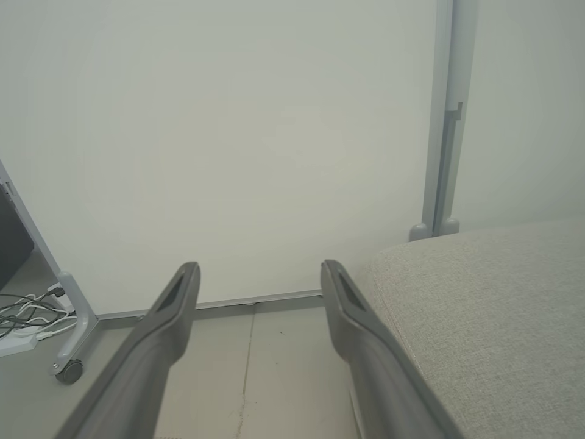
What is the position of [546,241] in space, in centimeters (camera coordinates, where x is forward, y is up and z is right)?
(41.5, -2.9, 32.8)

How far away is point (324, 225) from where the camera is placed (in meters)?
0.750

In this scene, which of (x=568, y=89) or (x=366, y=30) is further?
(x=568, y=89)

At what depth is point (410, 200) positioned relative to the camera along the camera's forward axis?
29.25 inches

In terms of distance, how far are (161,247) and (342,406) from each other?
55.7 cm

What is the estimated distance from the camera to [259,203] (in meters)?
0.710

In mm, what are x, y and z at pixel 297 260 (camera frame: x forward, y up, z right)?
(785, -107, 11)

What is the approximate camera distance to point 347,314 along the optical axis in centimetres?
8.2

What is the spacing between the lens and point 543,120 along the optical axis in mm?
688

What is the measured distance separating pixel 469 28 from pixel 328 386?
0.761m

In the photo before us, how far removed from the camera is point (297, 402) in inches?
24.04

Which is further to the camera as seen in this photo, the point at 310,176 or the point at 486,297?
the point at 310,176

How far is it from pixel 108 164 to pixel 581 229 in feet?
2.750

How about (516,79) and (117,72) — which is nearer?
(117,72)

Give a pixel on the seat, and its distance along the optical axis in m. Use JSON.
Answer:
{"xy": [506, 311], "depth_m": 0.314}

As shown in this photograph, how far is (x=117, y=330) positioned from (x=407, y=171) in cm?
93.6

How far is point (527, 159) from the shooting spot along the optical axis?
28.46 inches

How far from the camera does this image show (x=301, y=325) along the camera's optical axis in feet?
2.668
